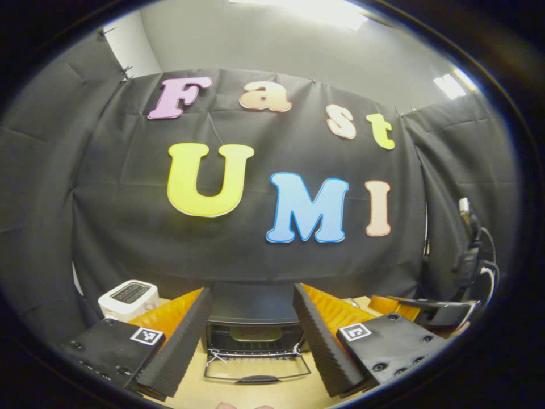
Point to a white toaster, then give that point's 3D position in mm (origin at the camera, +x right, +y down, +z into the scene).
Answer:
[128,296], at (-416, 315, 345)

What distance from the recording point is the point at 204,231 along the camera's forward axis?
646 millimetres

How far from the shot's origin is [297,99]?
822 millimetres

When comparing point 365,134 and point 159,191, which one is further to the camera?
point 365,134

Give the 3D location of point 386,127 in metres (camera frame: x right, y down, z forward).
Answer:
(0.789, -0.576, 0.937)

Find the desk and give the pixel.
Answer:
(258, 392)

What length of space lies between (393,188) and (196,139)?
3.503ft

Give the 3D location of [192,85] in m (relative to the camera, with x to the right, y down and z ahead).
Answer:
(-0.416, -0.770, 0.738)

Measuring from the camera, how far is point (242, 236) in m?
0.678

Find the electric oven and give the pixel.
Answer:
[252, 320]

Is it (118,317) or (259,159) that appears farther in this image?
(259,159)

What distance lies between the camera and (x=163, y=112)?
2.234 feet

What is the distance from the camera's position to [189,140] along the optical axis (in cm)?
68.8

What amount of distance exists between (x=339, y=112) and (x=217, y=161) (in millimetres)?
753

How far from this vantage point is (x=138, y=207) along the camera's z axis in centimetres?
58.8

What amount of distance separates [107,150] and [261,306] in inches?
39.01

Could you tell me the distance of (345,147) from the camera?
841mm

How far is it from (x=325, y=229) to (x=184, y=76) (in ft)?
3.990

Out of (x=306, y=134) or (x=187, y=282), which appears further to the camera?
(x=306, y=134)

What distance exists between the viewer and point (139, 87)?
638mm
